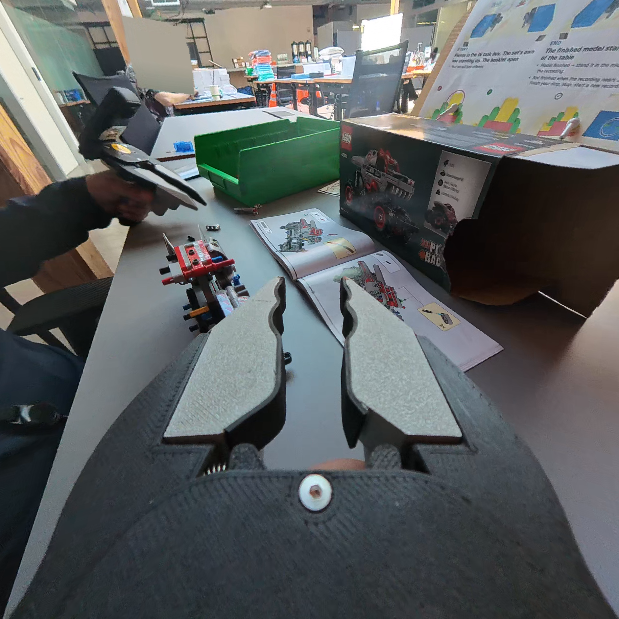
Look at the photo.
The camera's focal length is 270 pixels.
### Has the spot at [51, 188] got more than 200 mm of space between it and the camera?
Yep.

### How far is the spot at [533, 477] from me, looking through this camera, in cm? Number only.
5.6

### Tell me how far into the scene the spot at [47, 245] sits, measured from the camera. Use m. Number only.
0.448

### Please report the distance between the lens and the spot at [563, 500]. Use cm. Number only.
16.4

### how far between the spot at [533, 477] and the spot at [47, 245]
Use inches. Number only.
24.8

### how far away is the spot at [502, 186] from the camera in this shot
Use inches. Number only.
10.7

